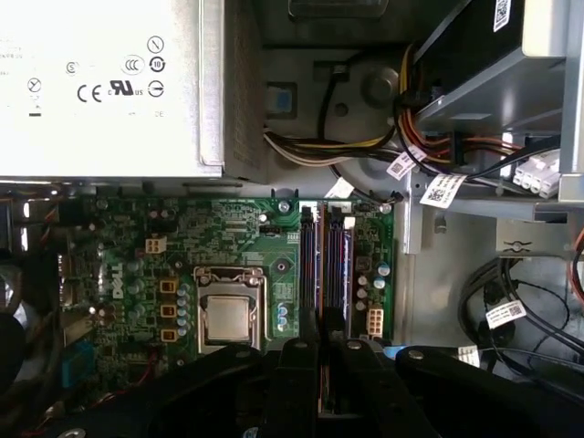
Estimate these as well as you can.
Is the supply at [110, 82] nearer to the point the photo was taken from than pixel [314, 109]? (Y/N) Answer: Y
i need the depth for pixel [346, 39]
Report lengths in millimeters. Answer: It's 242 millimeters away.
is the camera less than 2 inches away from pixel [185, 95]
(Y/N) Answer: N
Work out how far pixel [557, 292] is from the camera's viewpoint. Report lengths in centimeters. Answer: Close to 27.0 centimeters.
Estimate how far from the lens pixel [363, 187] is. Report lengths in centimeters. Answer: Roughly 26.5 centimeters.
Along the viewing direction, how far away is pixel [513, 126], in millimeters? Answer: Maybe 221 millimeters.
